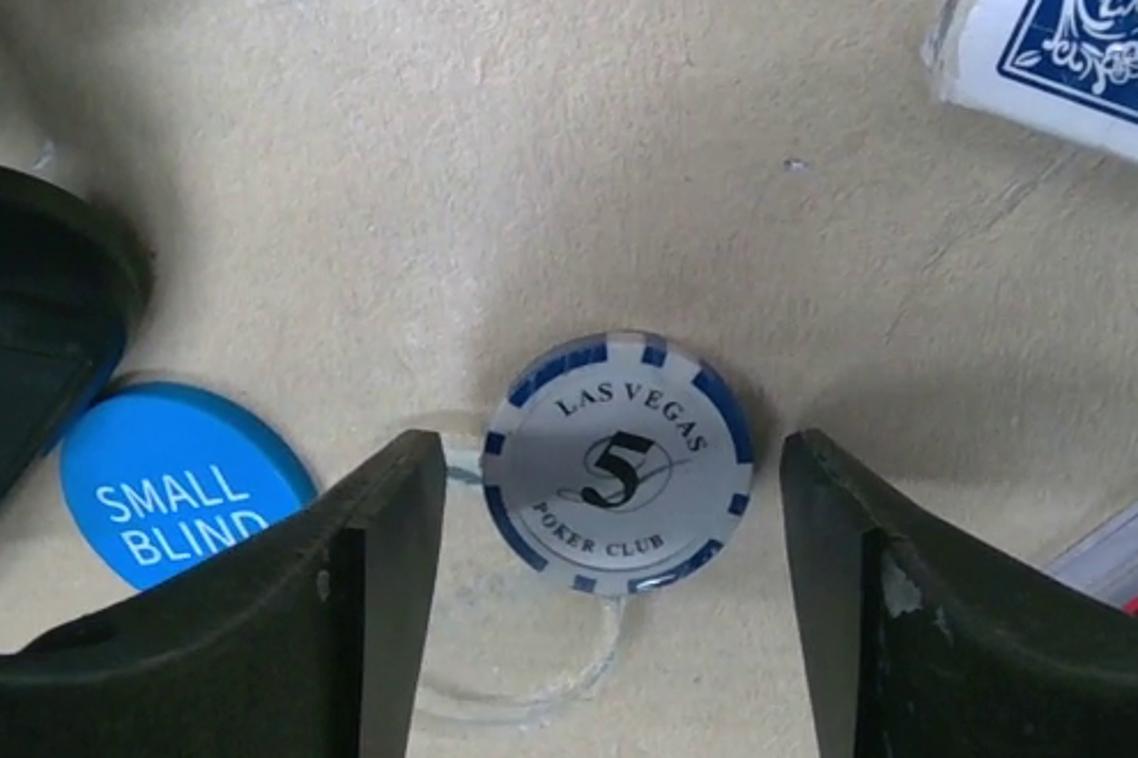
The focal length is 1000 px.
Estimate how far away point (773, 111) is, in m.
0.131
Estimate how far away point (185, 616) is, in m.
0.079
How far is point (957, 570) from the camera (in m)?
0.092
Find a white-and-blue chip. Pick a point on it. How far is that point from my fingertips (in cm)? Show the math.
Where the fingertips would meet: pixel (612, 451), depth ≈ 15.0 cm
White-and-blue chip: pixel (614, 446), depth ≈ 14.6 cm
Forward = object depth − fingertip depth = 14.6 − 15.0 = -0.4 cm
Right of the fingertips ≈ 0.0 cm
Down from the fingertips ≈ -0.1 cm
Total distance = √(forward² + right² + down²) = √((-0.4)² + 0.0² + (-0.1)²) = 0.4 cm
